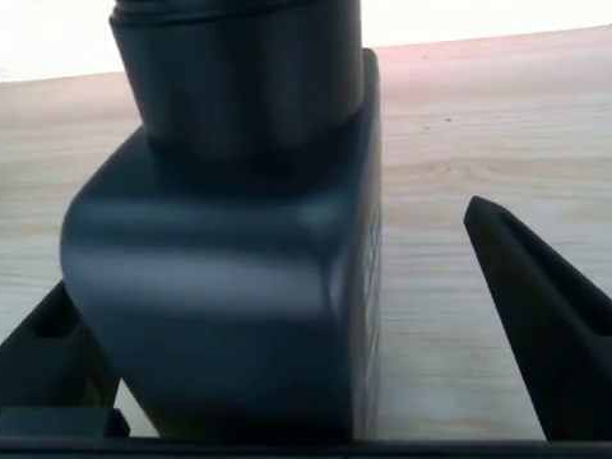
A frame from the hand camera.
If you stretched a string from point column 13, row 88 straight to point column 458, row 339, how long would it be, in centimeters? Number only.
52.7
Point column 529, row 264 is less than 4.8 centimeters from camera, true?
No
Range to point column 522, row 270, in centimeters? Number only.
9.7
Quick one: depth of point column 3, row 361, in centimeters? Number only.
6.8
